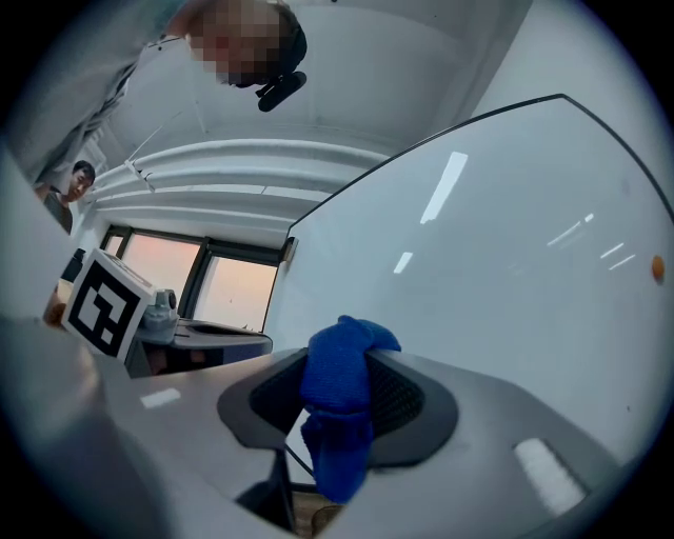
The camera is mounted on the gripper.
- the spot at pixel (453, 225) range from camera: 22.3 centimetres
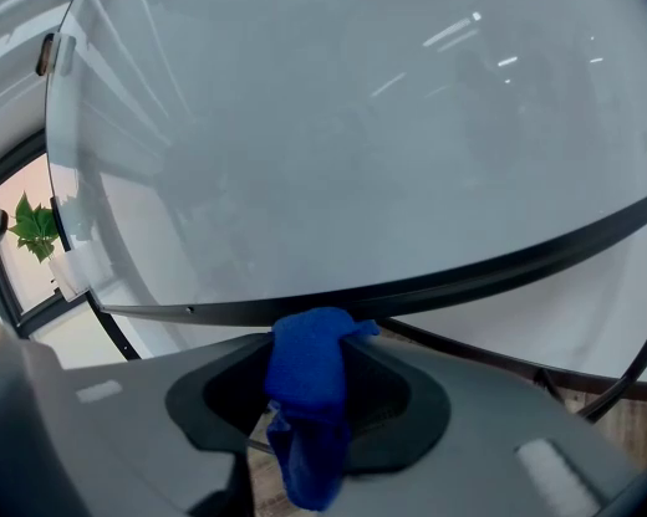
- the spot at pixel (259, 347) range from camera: 8.2 centimetres
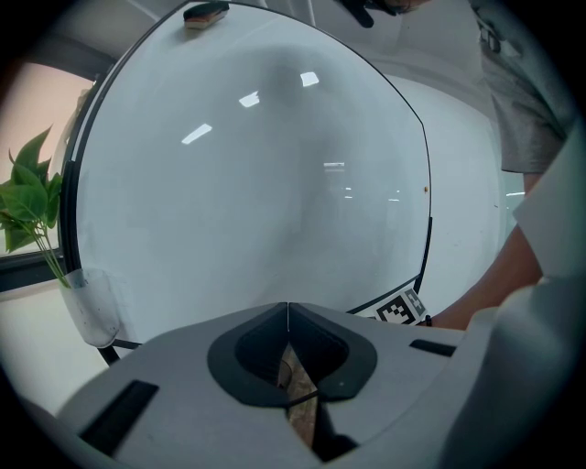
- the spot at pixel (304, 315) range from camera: 8.1 centimetres
